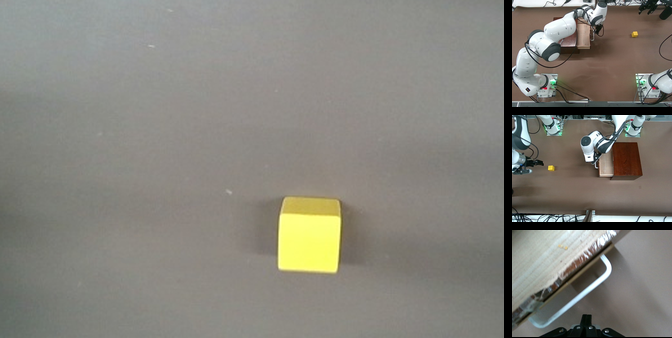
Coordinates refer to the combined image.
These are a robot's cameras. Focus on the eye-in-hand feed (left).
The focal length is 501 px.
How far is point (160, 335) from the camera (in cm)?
50.6
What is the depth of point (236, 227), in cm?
46.4
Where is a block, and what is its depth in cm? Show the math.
Location: (311, 234)
Edge pixels: (307, 273), (311, 198)
Apparent size = √((311 − 307)² + (273 − 198)²) = 75 px
Physical size ≈ 6.5 cm
Distance = focal length × physical size / apparent size = 501 × 6.5 / 75 = 43.4 cm
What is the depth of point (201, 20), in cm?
42.0
